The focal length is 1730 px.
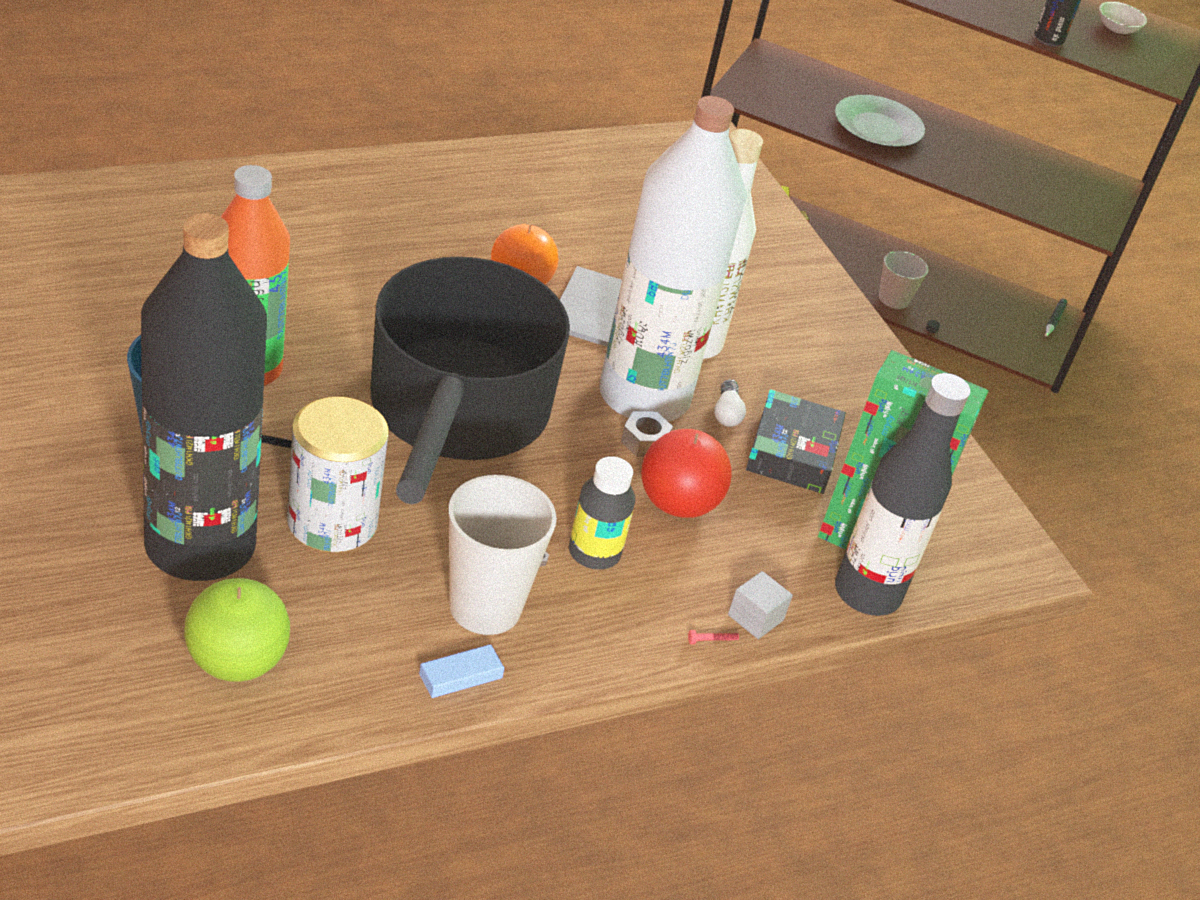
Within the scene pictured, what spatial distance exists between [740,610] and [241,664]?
1.337 feet

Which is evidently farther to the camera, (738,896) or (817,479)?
(738,896)

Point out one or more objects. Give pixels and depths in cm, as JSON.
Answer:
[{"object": "bottle", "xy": [675, 269], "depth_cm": 146.8}, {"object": "bolt", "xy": [710, 636], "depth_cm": 139.4}]

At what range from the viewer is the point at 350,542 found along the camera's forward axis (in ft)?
4.58

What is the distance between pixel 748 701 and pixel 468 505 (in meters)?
1.31

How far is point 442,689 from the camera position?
1309mm

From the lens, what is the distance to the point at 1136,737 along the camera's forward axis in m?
2.65

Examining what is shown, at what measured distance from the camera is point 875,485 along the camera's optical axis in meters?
1.39

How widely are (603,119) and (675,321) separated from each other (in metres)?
2.26

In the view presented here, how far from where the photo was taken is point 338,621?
1.35 m

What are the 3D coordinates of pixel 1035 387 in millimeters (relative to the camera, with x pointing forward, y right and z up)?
(3250, 819, 118)

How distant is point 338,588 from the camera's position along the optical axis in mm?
1375

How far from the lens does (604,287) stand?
5.624 feet

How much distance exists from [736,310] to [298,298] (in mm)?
434

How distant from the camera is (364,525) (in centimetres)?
139.3

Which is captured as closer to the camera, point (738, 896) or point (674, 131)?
point (674, 131)

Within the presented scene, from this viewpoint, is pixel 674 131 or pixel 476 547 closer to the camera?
pixel 476 547

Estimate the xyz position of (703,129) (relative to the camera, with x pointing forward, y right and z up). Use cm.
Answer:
(140.9, 8.4, 26.1)
